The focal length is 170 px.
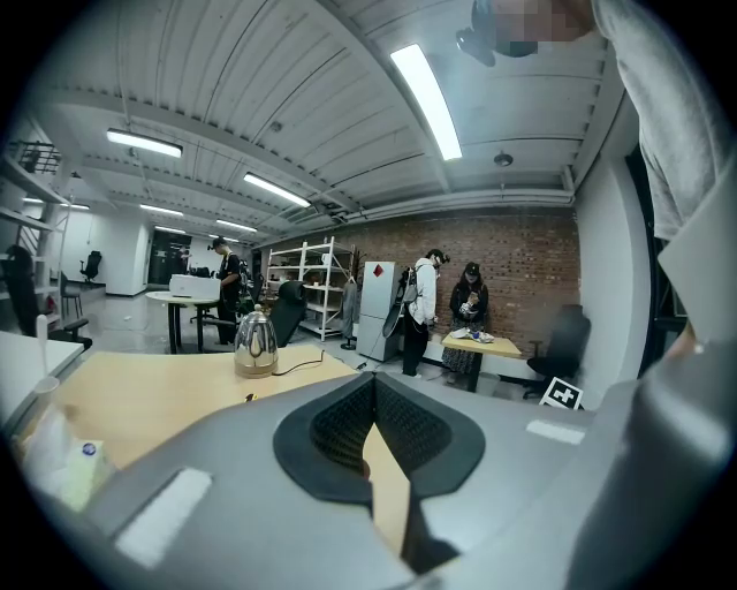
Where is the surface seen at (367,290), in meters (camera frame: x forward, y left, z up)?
(2.705, 0.069, -0.011)

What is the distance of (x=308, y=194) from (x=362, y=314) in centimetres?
263.6

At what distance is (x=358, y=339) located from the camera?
2.749 m

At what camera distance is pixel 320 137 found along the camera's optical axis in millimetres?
1708

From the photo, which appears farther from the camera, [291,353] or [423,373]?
[423,373]

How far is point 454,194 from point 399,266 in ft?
4.391

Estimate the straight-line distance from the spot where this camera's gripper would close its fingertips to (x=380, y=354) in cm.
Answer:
257.9

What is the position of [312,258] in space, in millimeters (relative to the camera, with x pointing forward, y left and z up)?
(4040, 1441, 764)

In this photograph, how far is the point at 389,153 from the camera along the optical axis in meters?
1.950

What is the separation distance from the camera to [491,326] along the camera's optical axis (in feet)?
7.351

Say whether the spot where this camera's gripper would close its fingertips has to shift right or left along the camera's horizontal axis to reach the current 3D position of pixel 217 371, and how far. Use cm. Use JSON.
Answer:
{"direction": "left", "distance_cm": 53.3}

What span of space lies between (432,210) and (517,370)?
281.7 centimetres

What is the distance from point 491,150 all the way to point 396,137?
3.773ft

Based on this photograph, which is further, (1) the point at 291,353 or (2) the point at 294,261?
(2) the point at 294,261

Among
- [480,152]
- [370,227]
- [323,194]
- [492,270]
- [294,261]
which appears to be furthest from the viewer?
[294,261]

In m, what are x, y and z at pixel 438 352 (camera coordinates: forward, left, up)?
(2.626, -1.062, -1.000)

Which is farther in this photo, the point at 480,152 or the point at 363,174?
the point at 363,174

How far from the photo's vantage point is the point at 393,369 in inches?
92.47

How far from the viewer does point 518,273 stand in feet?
6.741

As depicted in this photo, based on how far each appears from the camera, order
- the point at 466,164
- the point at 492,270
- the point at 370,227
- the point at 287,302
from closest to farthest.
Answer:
the point at 287,302 < the point at 466,164 < the point at 492,270 < the point at 370,227

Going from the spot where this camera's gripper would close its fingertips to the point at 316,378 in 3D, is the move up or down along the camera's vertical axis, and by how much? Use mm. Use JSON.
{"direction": "down", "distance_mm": 263}

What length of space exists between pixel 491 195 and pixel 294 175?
9.506ft

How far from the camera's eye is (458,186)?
2.386 meters

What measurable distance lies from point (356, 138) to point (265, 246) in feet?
17.766

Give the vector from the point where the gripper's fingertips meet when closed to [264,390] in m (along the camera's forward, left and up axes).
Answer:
(0.322, 0.333, -0.247)

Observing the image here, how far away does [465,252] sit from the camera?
246.1cm

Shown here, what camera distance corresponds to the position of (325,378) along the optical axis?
0.578 meters
